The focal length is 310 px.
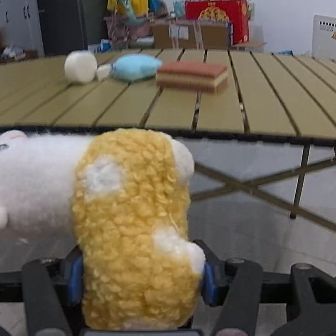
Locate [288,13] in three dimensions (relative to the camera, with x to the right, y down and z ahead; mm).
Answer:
(890, -1108, 1906)

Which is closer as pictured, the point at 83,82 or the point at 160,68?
the point at 160,68

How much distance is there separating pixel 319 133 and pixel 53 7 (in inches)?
101.65

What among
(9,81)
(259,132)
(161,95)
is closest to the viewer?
(259,132)

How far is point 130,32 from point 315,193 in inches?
73.73

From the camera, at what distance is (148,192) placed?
0.362 feet

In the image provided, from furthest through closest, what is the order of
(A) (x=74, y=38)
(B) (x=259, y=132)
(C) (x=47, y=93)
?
(A) (x=74, y=38), (C) (x=47, y=93), (B) (x=259, y=132)

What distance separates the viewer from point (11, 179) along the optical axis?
0.113 metres

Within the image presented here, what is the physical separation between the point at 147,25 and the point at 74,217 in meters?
2.412

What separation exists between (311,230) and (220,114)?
2.308 ft

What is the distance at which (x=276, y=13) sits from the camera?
1947 mm

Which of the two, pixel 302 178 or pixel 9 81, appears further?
pixel 302 178

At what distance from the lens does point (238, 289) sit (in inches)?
3.13

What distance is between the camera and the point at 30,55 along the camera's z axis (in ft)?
9.372

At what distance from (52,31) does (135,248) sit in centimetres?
274.5

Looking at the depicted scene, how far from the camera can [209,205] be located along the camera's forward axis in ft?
3.396

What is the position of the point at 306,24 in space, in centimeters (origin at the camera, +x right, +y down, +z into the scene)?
(100.7, -101.7, 188.3)

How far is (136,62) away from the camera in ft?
1.719

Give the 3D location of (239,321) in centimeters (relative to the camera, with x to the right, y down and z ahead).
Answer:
(1.7, 3.5, 6.3)

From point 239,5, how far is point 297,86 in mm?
1469

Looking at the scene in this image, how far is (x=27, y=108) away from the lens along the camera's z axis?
440mm

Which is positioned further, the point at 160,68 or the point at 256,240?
the point at 256,240

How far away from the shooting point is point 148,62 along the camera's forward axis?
52.6 centimetres
